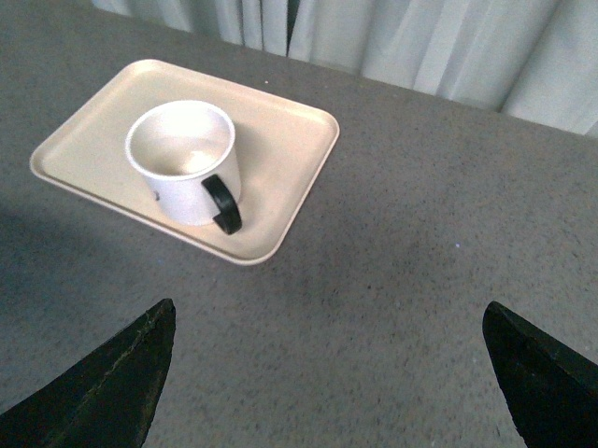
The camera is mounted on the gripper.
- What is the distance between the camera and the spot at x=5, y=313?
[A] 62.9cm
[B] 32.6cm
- B
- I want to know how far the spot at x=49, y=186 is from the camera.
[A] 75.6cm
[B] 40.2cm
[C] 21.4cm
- B
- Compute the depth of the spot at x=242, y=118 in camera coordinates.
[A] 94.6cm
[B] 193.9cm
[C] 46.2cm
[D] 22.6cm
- C
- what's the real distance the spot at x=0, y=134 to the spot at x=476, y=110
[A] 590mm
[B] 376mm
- A
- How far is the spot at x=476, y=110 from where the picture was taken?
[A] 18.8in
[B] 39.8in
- A
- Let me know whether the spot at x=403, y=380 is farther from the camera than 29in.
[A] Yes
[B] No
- B
